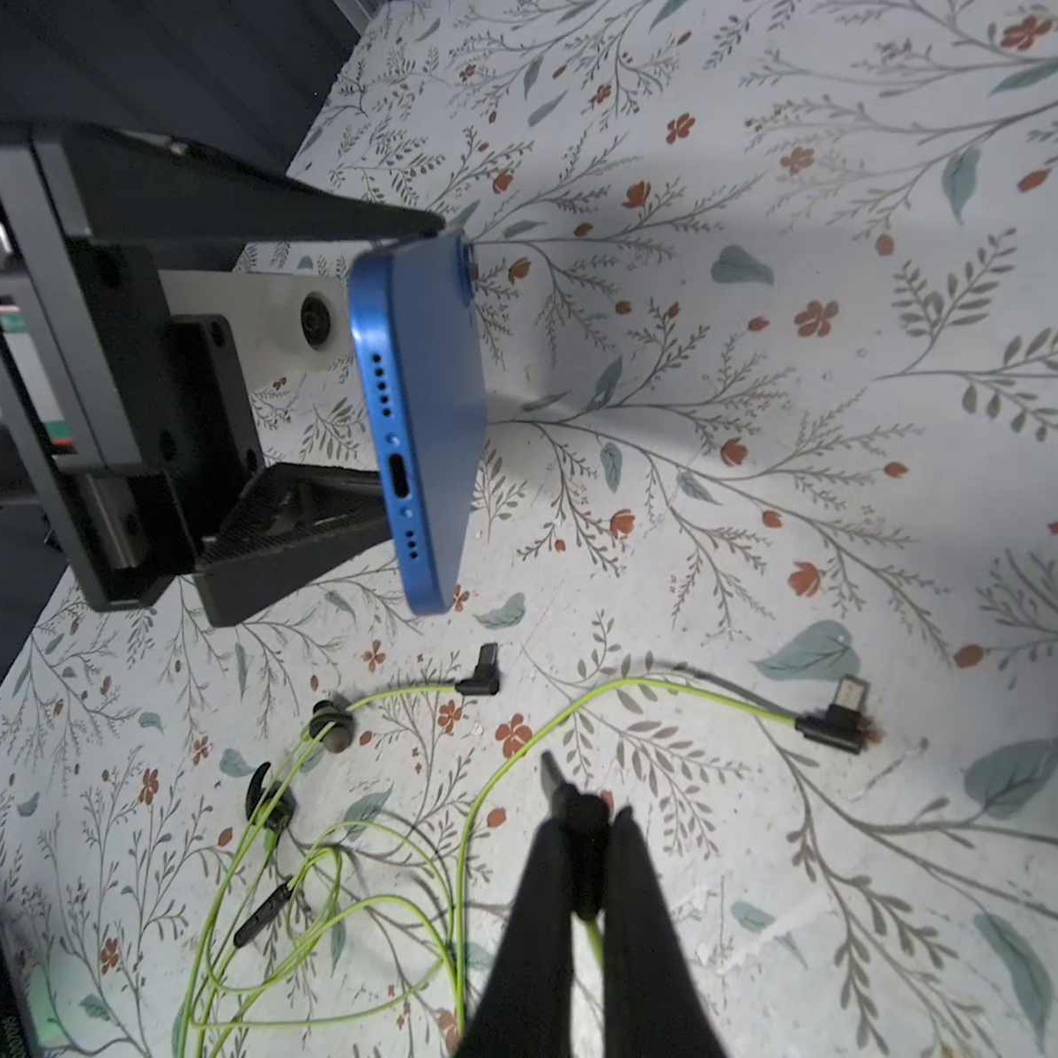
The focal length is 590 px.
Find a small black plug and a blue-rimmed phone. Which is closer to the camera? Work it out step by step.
Small black plug: pixel (837, 729), depth ≈ 18.3 cm
Blue-rimmed phone: pixel (413, 368), depth ≈ 10.8 cm
Depths: 10.8 < 18.3
Closer: blue-rimmed phone
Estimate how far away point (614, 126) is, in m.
0.331
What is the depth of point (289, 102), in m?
0.570
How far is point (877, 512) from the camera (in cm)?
20.3
